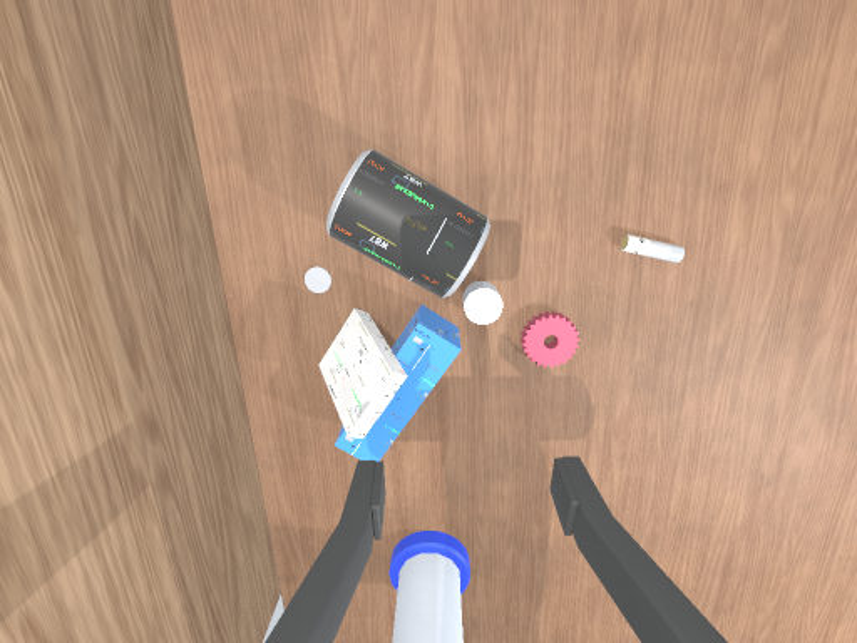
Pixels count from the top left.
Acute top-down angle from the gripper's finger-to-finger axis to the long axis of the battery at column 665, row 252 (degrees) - 13 degrees
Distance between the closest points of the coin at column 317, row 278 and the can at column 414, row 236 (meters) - 0.047 m
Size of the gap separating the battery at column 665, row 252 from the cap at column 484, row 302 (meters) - 0.111 m
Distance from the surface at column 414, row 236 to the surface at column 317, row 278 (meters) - 0.127 m
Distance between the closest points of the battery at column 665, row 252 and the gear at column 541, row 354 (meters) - 0.074 m
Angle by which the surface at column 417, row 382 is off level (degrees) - 0 degrees
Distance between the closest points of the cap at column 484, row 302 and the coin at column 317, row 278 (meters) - 0.121 m
